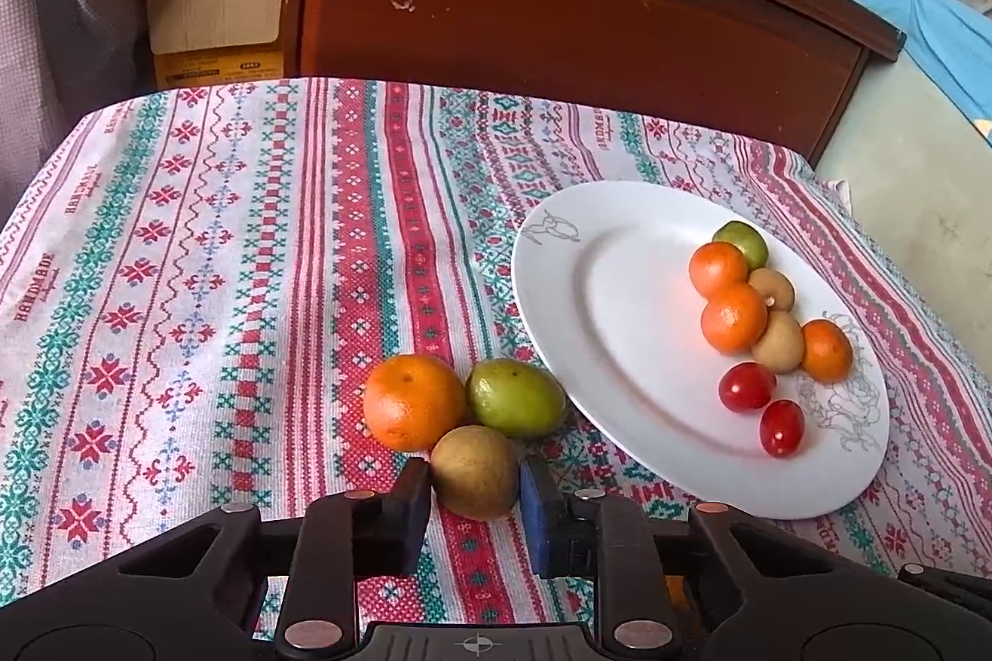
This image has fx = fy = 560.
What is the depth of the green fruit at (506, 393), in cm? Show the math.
Actual size ~ 3.5 cm
Endpoints: (469, 375), (563, 422)
Apparent size = sqrt((563 - 469)**2 + (422 - 375)**2) = 105 px
Depth = focal length * actual size / apparent size = 560 * 3.5 / 105 = 18.7 cm
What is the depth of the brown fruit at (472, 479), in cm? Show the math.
Actual size ~ 2.9 cm
Endpoints: (470, 519), (477, 425)
Apparent size = sqrt((477 - 470)**2 + (519 - 425)**2) = 94 px
Depth = focal length * actual size / apparent size = 560 * 2.9 / 94 = 17.3 cm
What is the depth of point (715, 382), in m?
0.225
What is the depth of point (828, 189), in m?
0.414
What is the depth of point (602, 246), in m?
0.271
